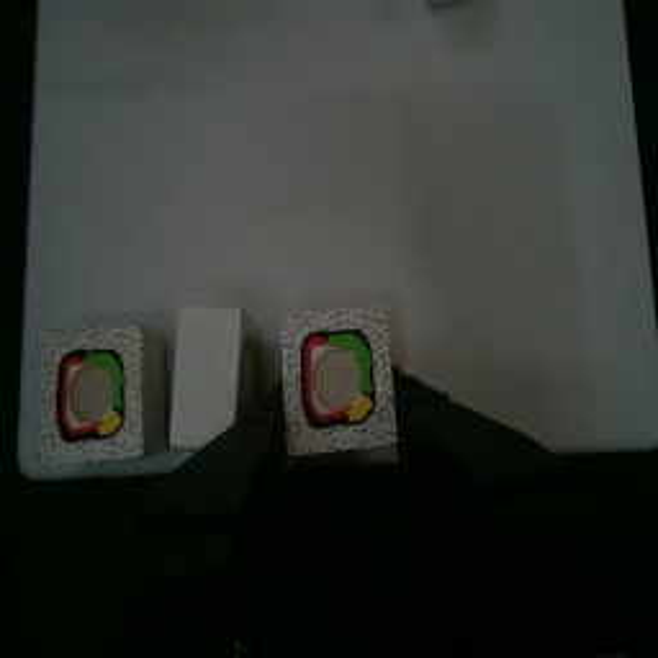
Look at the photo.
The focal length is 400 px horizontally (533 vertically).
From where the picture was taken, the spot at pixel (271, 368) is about 7.1 in away.
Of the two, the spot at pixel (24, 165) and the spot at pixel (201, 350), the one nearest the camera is the spot at pixel (201, 350).
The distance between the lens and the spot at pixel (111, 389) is 6.2 in.
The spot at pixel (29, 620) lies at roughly 6.8 in from the camera.
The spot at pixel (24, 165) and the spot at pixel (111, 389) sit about 4.0 in from each other.
